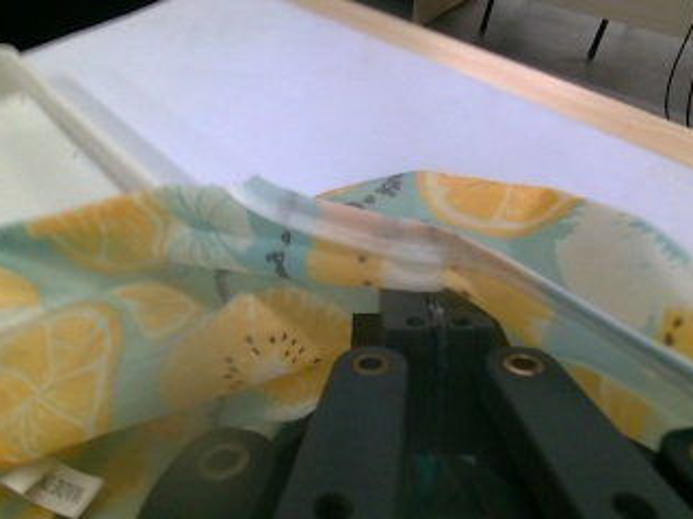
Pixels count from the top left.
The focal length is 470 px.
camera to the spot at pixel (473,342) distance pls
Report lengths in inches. roughly 3.1 inches
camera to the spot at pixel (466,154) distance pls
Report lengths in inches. roughly 11.7 inches
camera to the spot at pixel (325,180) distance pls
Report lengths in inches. roughly 11.8 inches
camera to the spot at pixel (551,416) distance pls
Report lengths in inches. roughly 2.3 inches
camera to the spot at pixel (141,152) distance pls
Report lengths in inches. roughly 13.5 inches
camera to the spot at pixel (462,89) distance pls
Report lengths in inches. roughly 13.6 inches
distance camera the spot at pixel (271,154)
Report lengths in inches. roughly 12.8 inches
